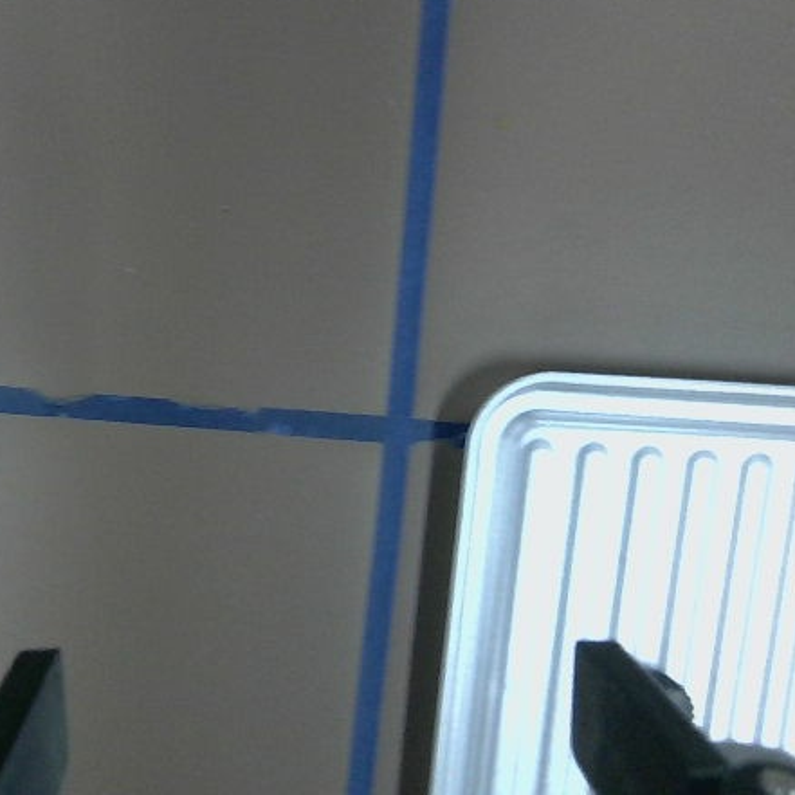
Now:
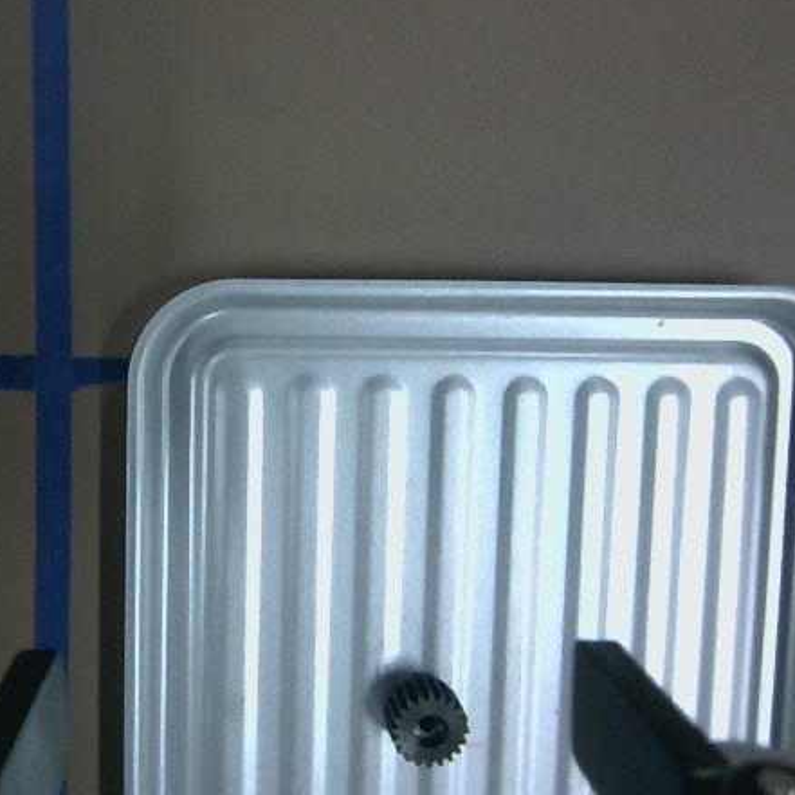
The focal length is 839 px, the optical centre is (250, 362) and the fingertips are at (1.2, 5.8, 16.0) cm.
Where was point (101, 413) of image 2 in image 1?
[431, 462]
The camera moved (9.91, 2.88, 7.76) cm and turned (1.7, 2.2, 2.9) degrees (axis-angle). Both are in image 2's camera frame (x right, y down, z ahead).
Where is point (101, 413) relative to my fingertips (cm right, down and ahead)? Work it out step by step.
In image 1: (431, 462)
Lens distortion: small
Without the rotation = (431, 462) rotated by (-1.7, -2.2, -2.9) degrees = (404, 478)
Parallax in x = 404 - 101 = 303 px
Pixels from centre = 404 - 250 = 154 px
Depth = (focal length * move right - pixels from centre * move ahead) / parallax = (839 * 9.91 - 154 * 7.76) / 303 = (8314.49 - 1195.04) / 303 = 7119.45 / 303 = 23.5 cm
Right of the camera = (x - centre x) * depth / focal length = (101 - 250) * 23.5 / 839 = -4.2 cm
Down from the camera = (y - centre y) * depth / focal length = (413 - 362) * 23.5 / 839 = 1.4 cm
From the fingertips = (right, down, depth) - fingertips = (-4.2, 1.4, 23.5) - (1.2, 5.8, 16.0) = (-5.4, -4.4, 7.5) cm
If I closed now, would that point be between the fingertips? no
